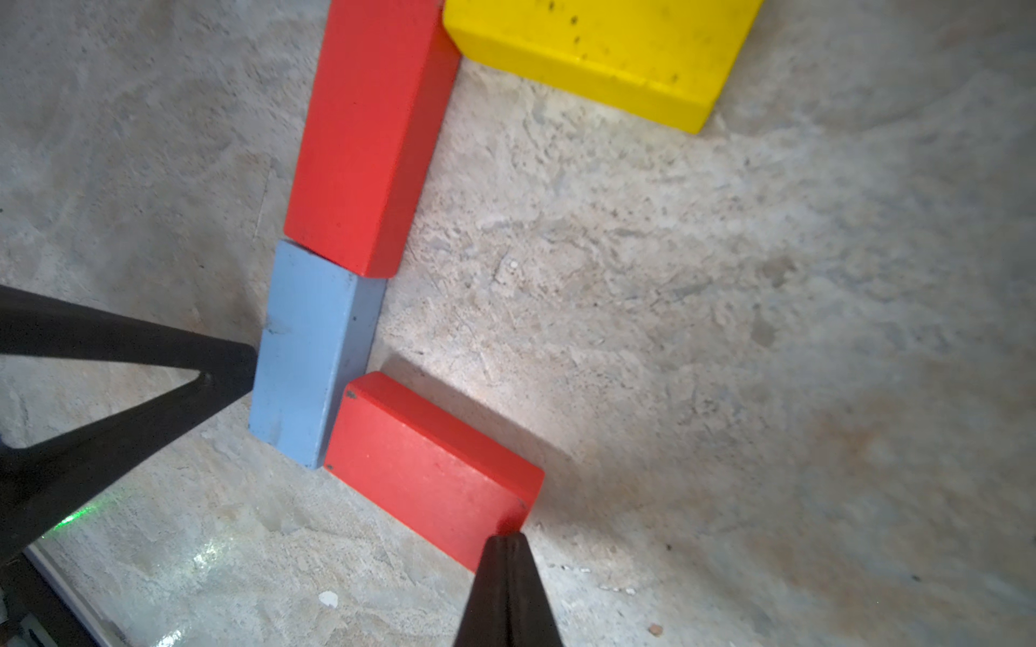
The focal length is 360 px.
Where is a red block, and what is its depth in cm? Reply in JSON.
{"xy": [440, 477], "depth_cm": 9.7}
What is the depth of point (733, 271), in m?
0.084
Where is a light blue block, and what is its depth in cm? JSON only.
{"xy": [325, 304], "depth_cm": 10.2}
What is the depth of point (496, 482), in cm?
9.3
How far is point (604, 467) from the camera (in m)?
0.101
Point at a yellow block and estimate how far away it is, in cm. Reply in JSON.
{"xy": [645, 57], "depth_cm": 7.2}
